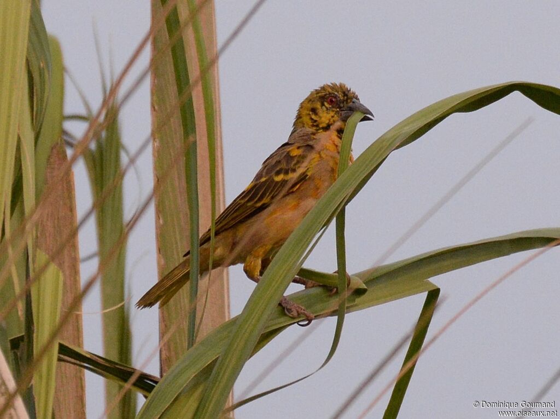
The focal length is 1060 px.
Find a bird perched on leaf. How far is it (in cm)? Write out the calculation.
Pixel: (275, 195)
Edge pixels: (144, 306), (356, 95)
Apparent size = √((356 - 144)² + (306 - 95)²) = 299 px
Actual size ≈ 14.2 cm
Depth = focal length × actual size / apparent size = 1060 × 14.2 / 299 = 50.3 cm
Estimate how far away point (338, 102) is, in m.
0.554
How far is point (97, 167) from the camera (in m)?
0.375
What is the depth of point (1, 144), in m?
0.268
